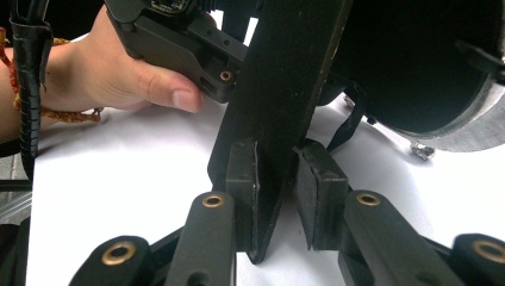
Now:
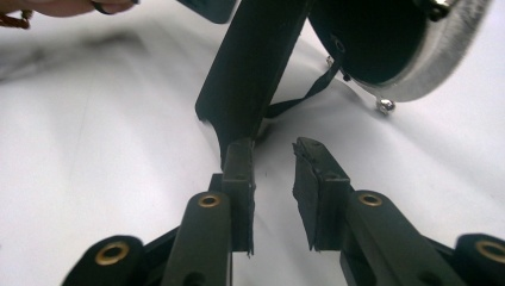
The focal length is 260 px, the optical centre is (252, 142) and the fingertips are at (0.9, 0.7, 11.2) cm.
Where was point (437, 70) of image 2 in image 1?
[500, 127]
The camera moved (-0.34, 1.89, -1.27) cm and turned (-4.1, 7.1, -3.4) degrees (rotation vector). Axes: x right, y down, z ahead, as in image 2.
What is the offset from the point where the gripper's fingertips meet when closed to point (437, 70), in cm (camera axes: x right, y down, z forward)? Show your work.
Match in image 1: (500, 127)
Lens distortion: small
Corrected for the turn = (500, 127) rotated by (4.1, -7.1, 3.4) degrees = (447, 123)
Parallax in y = 123 - 70 = 53 px
Pixels from centre = 123 - 142 = -19 px
Depth = (focal length · move down - pixels from centre · move ahead) / parallax = (260 · 1.89 - (-19) · (-1.27)) / 53 = (491.4 - 24.13) / 53 = 467.27 / 53 = 8.8 cm
Right of the camera = (x - centre x) · depth / focal length = (437 - 252) · 8.8 / 260 = 6.3 cm
Down from the camera = (y - centre y) · depth / focal length = (70 - 142) · 8.8 / 260 = -2.4 cm
From the fingertips = (right, down, depth) - fingertips = (6.3, -2.4, 8.8) - (0.9, 0.7, 11.2) = (5.4, -3.1, -2.4) cm
Between the fingers? no
